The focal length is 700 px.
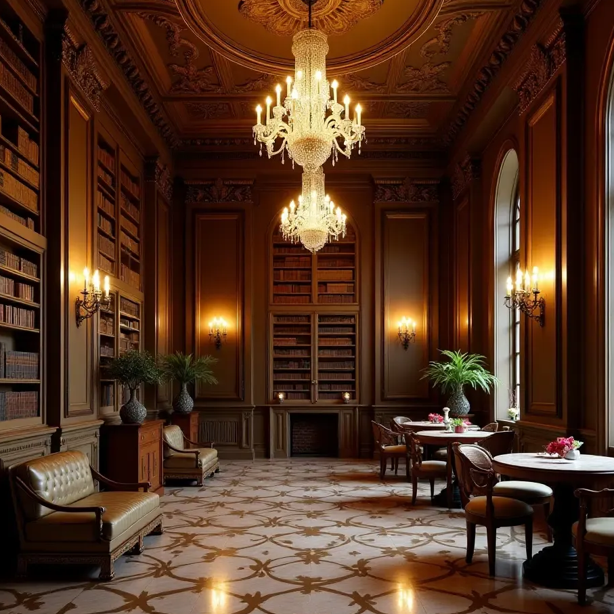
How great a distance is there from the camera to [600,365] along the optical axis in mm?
6435

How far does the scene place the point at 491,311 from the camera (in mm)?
10406

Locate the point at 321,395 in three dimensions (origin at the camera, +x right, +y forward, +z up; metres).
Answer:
(0.26, 13.02, -1.64)

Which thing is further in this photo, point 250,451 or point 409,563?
point 250,451

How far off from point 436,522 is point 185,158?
8423mm

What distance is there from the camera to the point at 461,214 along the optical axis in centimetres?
1215

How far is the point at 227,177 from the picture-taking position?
42.7 ft

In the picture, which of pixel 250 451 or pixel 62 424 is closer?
pixel 62 424

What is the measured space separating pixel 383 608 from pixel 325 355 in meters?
8.52

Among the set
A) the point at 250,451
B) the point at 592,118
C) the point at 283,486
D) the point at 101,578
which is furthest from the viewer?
the point at 250,451

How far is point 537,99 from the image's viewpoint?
806 cm

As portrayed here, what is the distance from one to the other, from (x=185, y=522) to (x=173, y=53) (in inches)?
237

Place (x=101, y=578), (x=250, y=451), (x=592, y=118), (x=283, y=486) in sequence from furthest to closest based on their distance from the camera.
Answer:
(x=250, y=451) → (x=283, y=486) → (x=592, y=118) → (x=101, y=578)

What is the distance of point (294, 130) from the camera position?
23.1 ft

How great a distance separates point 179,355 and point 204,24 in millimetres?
5353

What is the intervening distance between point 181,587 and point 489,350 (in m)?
6.68

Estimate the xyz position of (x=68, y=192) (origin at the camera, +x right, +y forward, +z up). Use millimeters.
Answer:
(-2424, 7150, 1164)

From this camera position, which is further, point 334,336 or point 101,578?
point 334,336

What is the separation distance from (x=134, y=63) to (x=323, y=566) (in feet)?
22.0

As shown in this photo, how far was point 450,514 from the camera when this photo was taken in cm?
771

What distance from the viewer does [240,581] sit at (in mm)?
5220

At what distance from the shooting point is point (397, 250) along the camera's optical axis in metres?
13.1

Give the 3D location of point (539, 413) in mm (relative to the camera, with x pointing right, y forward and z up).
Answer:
(2573, 7760, -1174)
